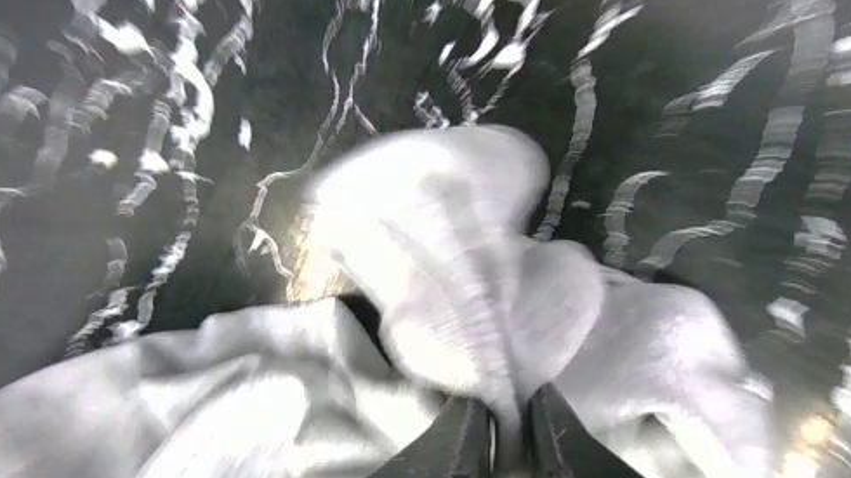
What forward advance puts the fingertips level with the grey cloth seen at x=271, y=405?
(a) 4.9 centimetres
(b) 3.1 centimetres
(a) 4.9 centimetres
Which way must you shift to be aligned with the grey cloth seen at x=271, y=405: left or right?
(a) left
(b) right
(a) left
